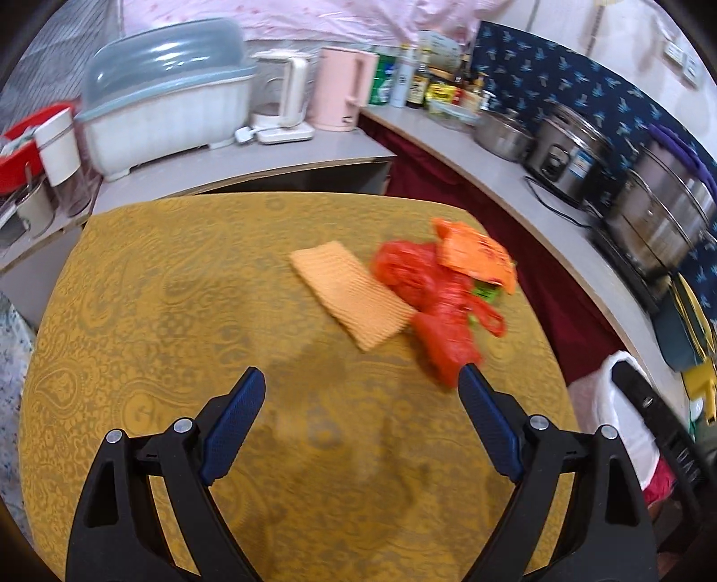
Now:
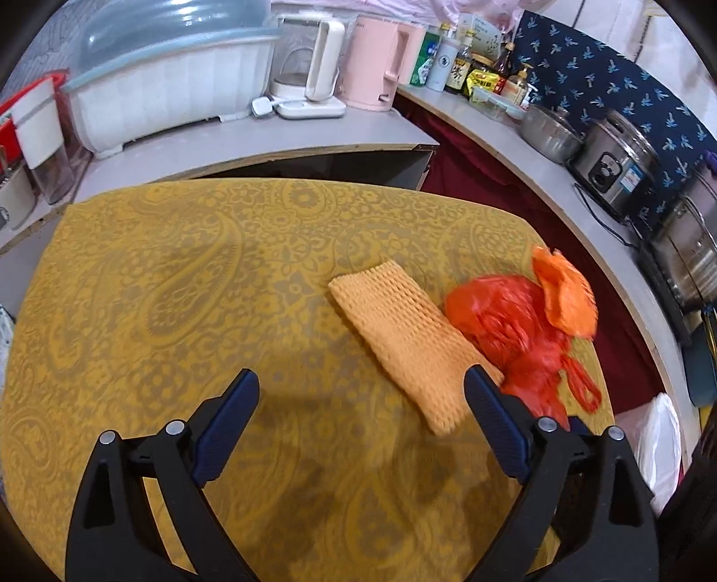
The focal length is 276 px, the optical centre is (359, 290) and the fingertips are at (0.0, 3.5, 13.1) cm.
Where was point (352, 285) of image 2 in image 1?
[305, 255]
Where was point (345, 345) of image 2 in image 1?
[301, 295]
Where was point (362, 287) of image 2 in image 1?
[312, 256]
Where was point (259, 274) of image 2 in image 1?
[243, 254]
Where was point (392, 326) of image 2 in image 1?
[331, 280]
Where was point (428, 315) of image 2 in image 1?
[359, 274]
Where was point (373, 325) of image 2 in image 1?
[317, 279]
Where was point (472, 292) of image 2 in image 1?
[382, 251]
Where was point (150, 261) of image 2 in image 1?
[165, 251]
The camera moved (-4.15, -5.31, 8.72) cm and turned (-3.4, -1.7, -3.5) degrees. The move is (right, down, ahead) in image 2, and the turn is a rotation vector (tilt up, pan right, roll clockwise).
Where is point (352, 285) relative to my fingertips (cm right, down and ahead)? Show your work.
Same point in image 1: (305, 255)
Lens distortion: small
Corrected for the turn = (305, 255) rotated by (3.4, 1.7, 3.5) degrees = (316, 235)
Parallax in y = 235 − 285 = -50 px
Pixels from centre = 235 − 290 = -55 px
Depth = (focal length × move down − pixels from centre × move ahead) / parallax = (276 × (-5.31) − (-55) × 8.72) / (-50) = (-1465.56 − (-479.6)) / (-50) = -985.96 / (-50) = 19.7 cm
Right of the camera = (x − centre x) × depth / focal length = (352 − 359) × 19.7 / 276 = -0.5 cm
Down from the camera = (y − centre y) × depth / focal length = (285 − 290) × 19.7 / 276 = -0.4 cm
From the fingertips = (right, down, depth) − fingertips = (-0.5, -0.4, 19.7) − (0.0, 3.5, 13.1) = (-0.5, -3.9, 6.6) cm
Between the fingers? no
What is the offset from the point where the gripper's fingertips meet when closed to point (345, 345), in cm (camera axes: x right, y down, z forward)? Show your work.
Same point in image 1: (301, 295)
Lens distortion: small
Corrected for the turn = (301, 295) rotated by (3.4, 1.7, 3.5) degrees = (310, 275)
Parallax in y = 275 − 345 = -70 px
Pixels from centre = 275 − 290 = -15 px
Depth = (focal length × move down − pixels from centre × move ahead) / parallax = (276 × (-5.31) − (-15) × 8.72) / (-70) = (-1465.56 − (-130.8)) / (-70) = -1334.76 / (-70) = 19.1 cm
Right of the camera = (x − centre x) × depth / focal length = (345 − 359) × 19.1 / 276 = -1.0 cm
Down from the camera = (y − centre y) × depth / focal length = (345 − 290) × 19.1 / 276 = 3.8 cm
From the fingertips = (right, down, depth) − fingertips = (-1.0, 3.8, 19.1) − (0.0, 3.5, 13.1) = (-1.0, 0.3, 6.0) cm
Between the fingers? no
